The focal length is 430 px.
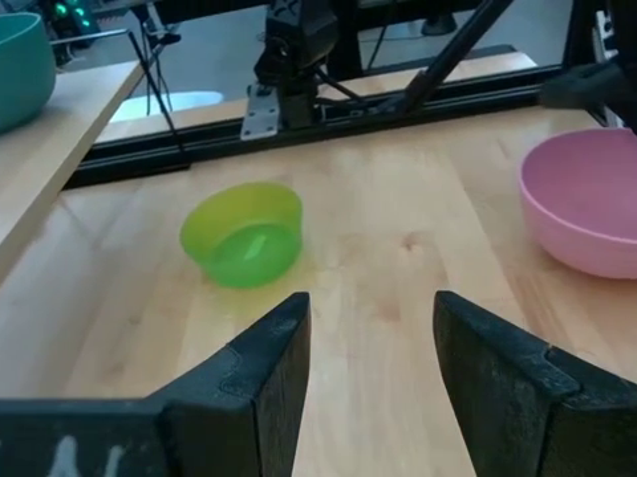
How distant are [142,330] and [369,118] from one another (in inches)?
14.67

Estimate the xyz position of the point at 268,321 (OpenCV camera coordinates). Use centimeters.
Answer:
(-1.0, 1.7, 8.8)

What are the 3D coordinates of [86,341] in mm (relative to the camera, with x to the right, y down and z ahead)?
(-209, 93, 394)

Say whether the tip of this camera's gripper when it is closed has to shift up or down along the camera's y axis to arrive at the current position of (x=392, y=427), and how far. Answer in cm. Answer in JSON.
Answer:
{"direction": "down", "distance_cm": 10.8}

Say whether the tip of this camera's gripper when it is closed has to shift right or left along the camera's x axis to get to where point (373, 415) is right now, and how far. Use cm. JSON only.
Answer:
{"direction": "right", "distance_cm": 2.4}

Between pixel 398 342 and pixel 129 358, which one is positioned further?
pixel 129 358

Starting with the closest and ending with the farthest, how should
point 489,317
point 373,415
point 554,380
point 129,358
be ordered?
point 554,380 < point 489,317 < point 373,415 < point 129,358

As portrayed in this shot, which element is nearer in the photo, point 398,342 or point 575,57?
point 398,342

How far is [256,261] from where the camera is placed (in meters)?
0.386

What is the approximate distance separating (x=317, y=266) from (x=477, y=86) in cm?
37.0

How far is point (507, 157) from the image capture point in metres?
0.482

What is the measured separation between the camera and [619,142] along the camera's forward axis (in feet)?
1.192

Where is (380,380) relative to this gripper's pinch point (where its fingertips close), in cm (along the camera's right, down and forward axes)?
(3.1, 8.4, 20.4)

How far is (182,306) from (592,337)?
0.343 metres

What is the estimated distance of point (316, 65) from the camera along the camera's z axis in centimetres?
53.8

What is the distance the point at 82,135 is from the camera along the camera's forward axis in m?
0.369

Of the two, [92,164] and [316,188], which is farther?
[92,164]

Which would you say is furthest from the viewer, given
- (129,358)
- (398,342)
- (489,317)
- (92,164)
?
(92,164)

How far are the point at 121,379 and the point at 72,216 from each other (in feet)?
0.937

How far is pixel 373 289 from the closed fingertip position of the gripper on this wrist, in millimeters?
272

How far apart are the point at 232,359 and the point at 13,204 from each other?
0.306 m

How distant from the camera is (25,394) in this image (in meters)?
0.363

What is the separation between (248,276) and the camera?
0.394 metres

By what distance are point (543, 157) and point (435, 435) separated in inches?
9.97

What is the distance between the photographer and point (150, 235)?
49.5cm

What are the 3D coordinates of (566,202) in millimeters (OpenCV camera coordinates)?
(231, -34, 390)

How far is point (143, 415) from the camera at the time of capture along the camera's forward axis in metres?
0.035
